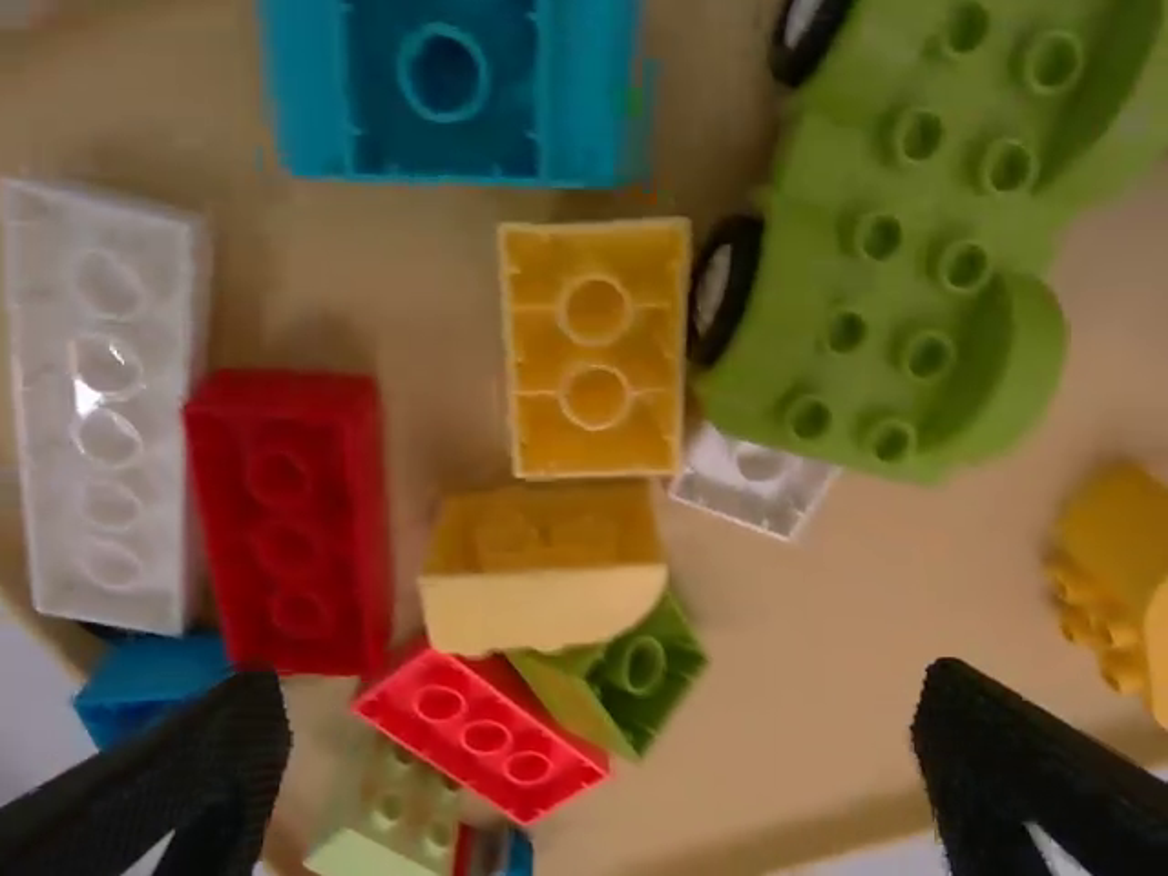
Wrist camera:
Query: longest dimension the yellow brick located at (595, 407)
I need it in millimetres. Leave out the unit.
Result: 48
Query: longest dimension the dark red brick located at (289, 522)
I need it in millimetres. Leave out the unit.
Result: 67
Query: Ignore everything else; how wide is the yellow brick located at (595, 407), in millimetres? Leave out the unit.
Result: 32
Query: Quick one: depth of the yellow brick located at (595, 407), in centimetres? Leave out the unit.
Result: 13.6
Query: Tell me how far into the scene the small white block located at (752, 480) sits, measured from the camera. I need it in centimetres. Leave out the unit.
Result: 15.7
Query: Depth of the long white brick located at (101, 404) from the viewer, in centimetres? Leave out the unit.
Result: 14.1
